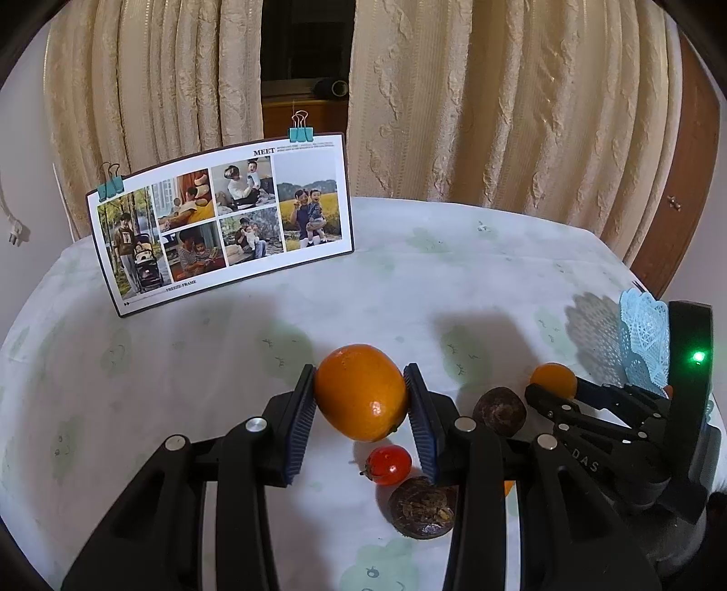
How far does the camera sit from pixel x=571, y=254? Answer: 38.8 cm.
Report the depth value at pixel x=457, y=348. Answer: 23.4 cm.
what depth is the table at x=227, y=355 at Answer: 21.3 cm.
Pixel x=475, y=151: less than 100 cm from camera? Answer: Yes.
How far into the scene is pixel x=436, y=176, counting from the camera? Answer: 53.3 cm.
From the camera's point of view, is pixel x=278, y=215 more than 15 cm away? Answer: Yes.
